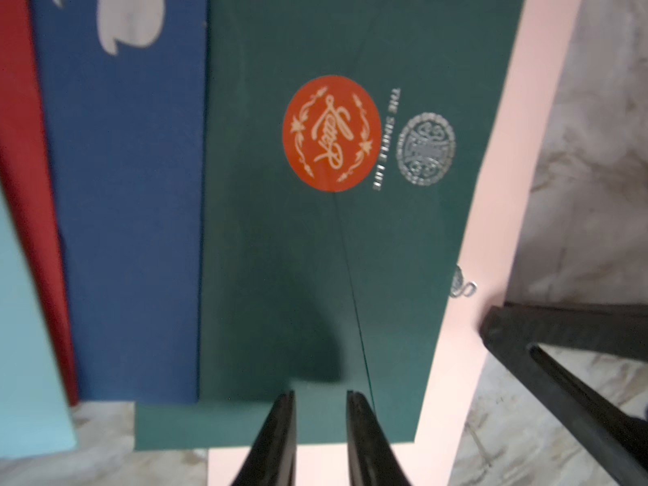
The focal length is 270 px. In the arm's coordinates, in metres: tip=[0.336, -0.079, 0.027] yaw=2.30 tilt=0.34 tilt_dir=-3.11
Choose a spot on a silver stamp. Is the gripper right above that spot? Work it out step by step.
Silver stamp: pixel (426, 139)
Going straight down, the gripper lands at: (316, 382)
Offset right in the picture ≈ 0.036 m
Offset up in the picture ≈ 0.084 m
Picture right, in the arm's axes = (cos(yaw), sin(yaw)) = (cos(2.30), sin(2.30)) = (-0.666, 0.746)
Picture up, in the arm's axes = (-sin(yaw), cos(yaw)) = (-0.746, -0.666)
Move = offset right × picture right + offset up × picture up = 0.036 × (-0.666, 0.746) + 0.084 × (-0.746, -0.666) = (-0.087, -0.029) m
New position = tip + move = (0.336, -0.079) + (-0.087, -0.029) = (0.249, -0.108) m
Distance to move = √((-0.087)² + (-0.029)²) = 0.092 m
Lined up (within 0.02 m)? 0.092 ≥ 0.02, so no
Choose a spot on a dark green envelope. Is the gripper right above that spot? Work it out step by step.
Dark green envelope: pixel (323, 267)
Going straight down, the gripper lands at: (316, 382)
Offset right in the picture ≈ 0.002 m
Offset up in the picture ≈ 0.044 m
Picture right, in the arm's axes = (cos(yaw), sin(yaw)) = (cos(2.30), sin(2.30)) = (-0.666, 0.746)
Picture up, in the arm's axes = (-sin(yaw), cos(yaw)) = (-0.746, -0.666)
Move = offset right × picture right + offset up × picture up = 0.002 × (-0.666, 0.746) + 0.044 × (-0.746, -0.666) = (-0.034, -0.028) m
New position = tip + move = (0.336, -0.079) + (-0.034, -0.028) = (0.302, -0.107) m
Distance to move = √((-0.034)² + (-0.028)²) = 0.044 m
Lined up (within 0.02 m)? 0.044 ≥ 0.02, so no
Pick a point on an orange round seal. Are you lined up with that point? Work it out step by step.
Orange round seal: pixel (331, 130)
Going straight down, the gripper lands at: (316, 382)
Offset right in the picture ≈ 0.004 m
Offset up in the picture ≈ 0.086 m
Picture right, in the arm's axes = (cos(yaw), sin(yaw)) = (cos(2.30), sin(2.30)) = (-0.666, 0.746)
Picture up, in the arm's axes = (-sin(yaw), cos(yaw)) = (-0.746, -0.666)
Move = offset right × picture right + offset up × picture up = 0.004 × (-0.666, 0.746) + 0.086 × (-0.746, -0.666) = (-0.067, -0.054) m
New position = tip + move = (0.336, -0.079) + (-0.067, -0.054) = (0.269, -0.133) m
Distance to move = √((-0.067)² + (-0.054)²) = 0.086 m
Lined up (within 0.02 m)? 0.086 ≥ 0.02, so no
